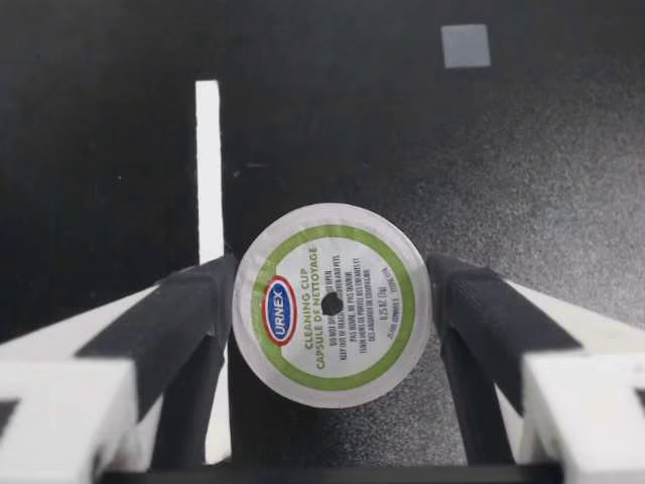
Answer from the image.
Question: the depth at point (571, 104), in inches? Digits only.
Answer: 10

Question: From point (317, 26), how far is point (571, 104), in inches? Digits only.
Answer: 4

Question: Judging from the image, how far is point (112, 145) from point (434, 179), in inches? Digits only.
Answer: 5

